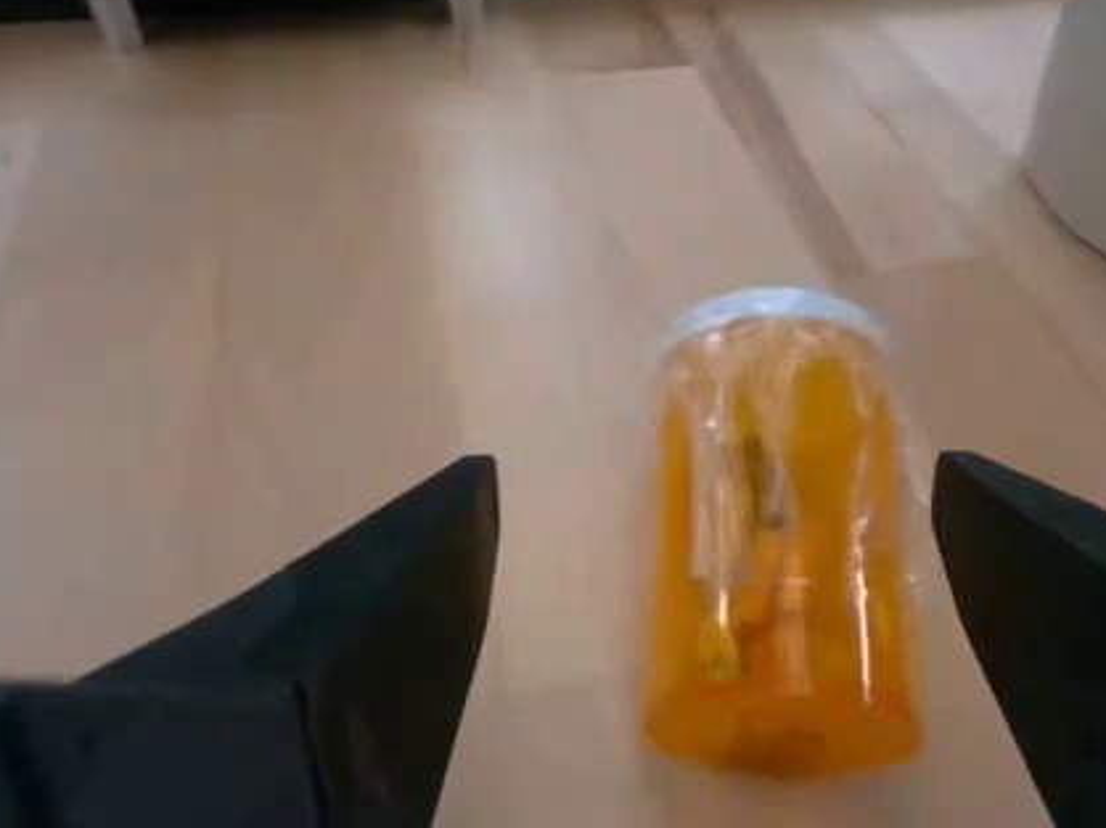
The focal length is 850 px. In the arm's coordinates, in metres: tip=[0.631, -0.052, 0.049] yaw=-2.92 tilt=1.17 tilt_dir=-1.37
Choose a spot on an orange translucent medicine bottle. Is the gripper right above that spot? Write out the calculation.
Orange translucent medicine bottle: pixel (781, 630)
Where the gripper would land: (718, 584)
Error right in the picture ≈ 0.008 m
Error up in the picture ≈ -0.008 m
Picture right, in the arm's axes = (cos(yaw), sin(yaw)) = (cos(-2.92), sin(-2.92)) = (-0.976, -0.220)
Picture up, in the arm's axes = (-sin(yaw), cos(yaw)) = (0.220, -0.976)
Move = error right × picture right + error up × picture up = 0.008 × (-0.976, -0.220) + (-0.008) × (0.220, -0.976) = (-0.010, 0.006) m
Target = tip + move = (0.631, -0.052) + (-0.010, 0.006) = (0.621, -0.046) m
Length of the move = √((-0.010)² + 0.006²) = 0.012 m
Lined up (within 0.02 m)? 0.012 < 0.02, so yes
